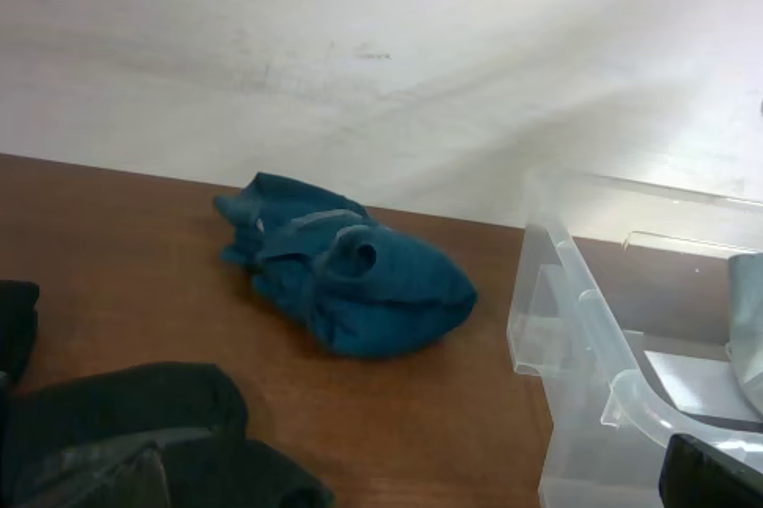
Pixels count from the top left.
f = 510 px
Should the hand be moved left or right to match up with the container at pixel (642, 274)?
Options: right | left
right
left or right of the gripper, the garment at pixel (376, 291)?
Options: right | left
left
Measured only along the gripper's pointing direction, how far away from the fingertips is the garment at pixel (376, 291)?
Options: 15 cm | 25 cm
25 cm
the depth at the container at pixel (642, 274)?
Options: 76 cm | 25 cm | 43 cm
43 cm
